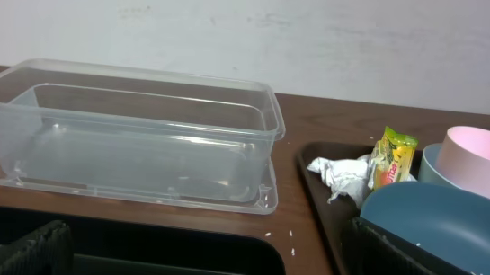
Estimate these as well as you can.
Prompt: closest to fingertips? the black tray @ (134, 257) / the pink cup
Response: The black tray, it's closer.

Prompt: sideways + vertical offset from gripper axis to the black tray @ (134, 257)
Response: Move the gripper 0.062 m left and 0.141 m down.

